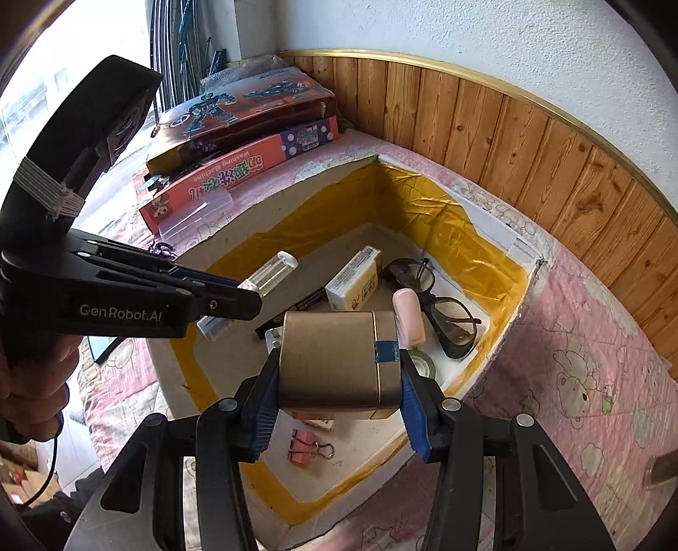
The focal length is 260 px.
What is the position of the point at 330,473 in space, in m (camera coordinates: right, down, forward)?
(-0.008, 0.172, 0.196)

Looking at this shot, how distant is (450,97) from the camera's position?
38.0 centimetres

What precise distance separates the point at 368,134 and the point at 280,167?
27.4cm

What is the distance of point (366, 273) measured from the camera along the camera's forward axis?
0.861ft

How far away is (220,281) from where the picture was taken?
15.7 centimetres

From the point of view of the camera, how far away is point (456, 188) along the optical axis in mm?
439

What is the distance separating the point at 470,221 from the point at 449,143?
1.104 feet

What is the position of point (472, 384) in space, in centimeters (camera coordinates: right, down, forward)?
(7.6, 5.5, 12.7)

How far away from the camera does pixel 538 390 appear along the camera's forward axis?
223mm

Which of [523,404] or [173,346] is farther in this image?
[523,404]

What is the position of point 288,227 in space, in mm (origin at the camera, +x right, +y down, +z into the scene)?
(-55, -64, 274)

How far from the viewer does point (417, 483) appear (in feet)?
0.607

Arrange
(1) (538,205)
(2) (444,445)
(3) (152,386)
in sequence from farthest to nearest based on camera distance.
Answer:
(1) (538,205) > (3) (152,386) > (2) (444,445)

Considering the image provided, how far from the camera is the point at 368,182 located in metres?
0.306

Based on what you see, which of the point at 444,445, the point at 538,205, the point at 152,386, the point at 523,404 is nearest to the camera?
the point at 444,445

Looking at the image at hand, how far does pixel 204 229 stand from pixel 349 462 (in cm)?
40.1

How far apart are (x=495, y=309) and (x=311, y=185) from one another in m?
0.249

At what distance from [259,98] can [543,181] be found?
0.657 meters

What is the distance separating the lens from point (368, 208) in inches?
13.39

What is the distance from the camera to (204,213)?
15.68 inches

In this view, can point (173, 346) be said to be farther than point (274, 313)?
No

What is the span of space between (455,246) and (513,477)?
0.263 meters

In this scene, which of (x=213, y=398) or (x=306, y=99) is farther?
(x=306, y=99)
